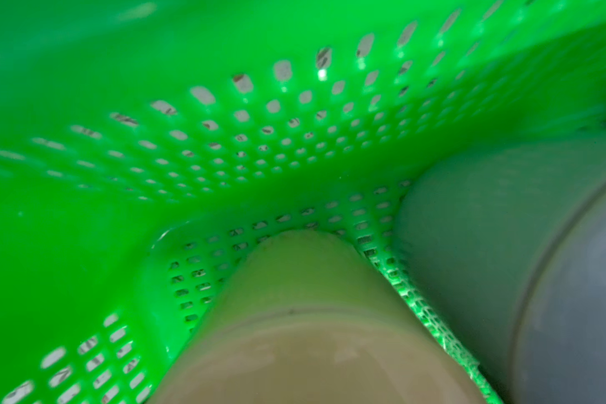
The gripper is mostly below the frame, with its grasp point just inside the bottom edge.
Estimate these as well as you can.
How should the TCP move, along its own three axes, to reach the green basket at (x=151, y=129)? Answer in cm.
left by 3.5 centimeters / up by 8.0 centimeters / forward by 0.1 centimeters
